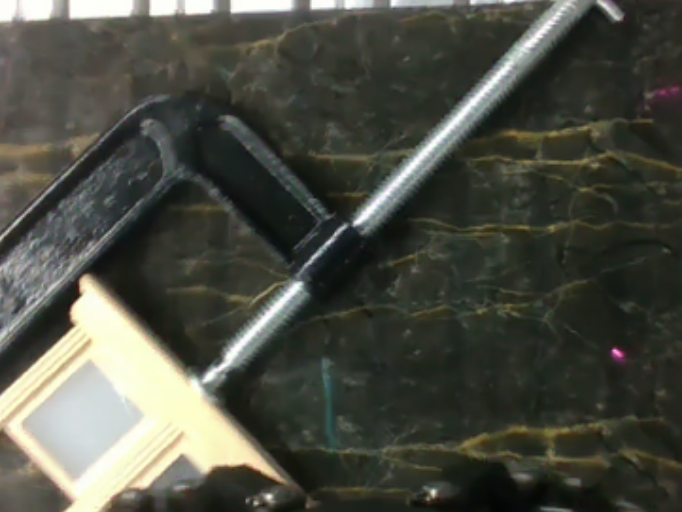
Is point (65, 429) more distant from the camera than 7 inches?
Yes.
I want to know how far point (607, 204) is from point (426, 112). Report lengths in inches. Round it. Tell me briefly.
Somewhere around 4 inches.
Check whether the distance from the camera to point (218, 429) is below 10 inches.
No.
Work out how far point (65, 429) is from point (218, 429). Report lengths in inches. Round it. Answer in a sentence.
It comes to 3 inches.
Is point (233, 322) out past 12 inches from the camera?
Yes.
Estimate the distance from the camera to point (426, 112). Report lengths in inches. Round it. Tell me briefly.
Close to 16 inches.
